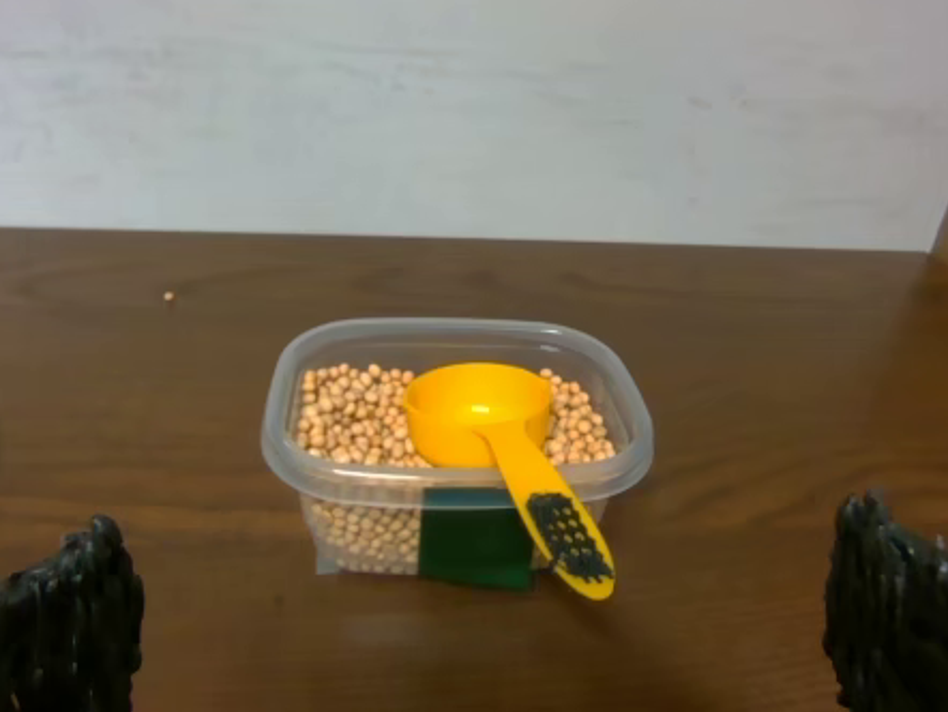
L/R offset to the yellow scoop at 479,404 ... 0.005 m to the right.
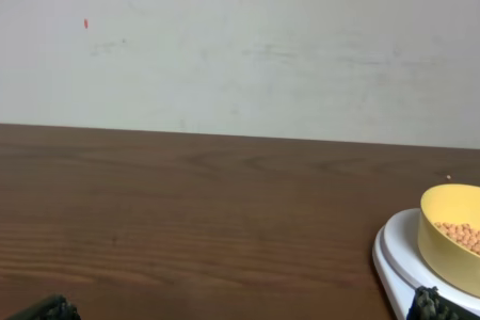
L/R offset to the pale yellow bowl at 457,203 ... 0.210 m to the right.
